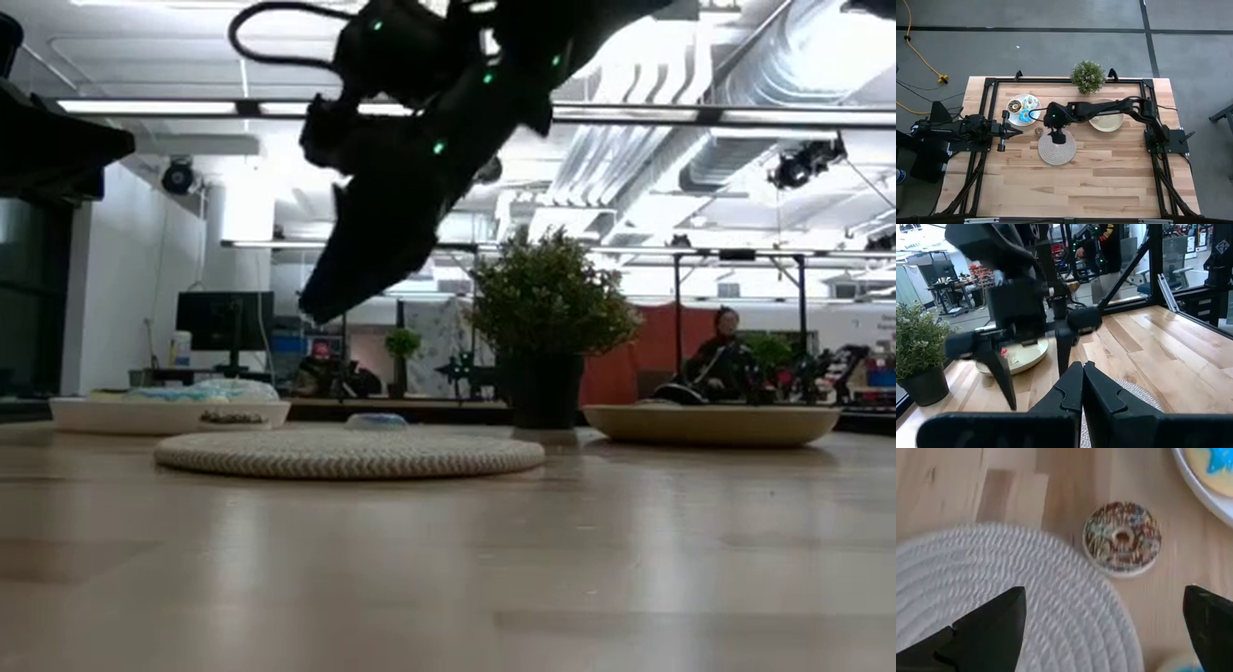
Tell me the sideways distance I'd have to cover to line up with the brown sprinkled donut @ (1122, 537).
right by 0.015 metres
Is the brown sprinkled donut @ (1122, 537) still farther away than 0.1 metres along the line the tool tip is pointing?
no
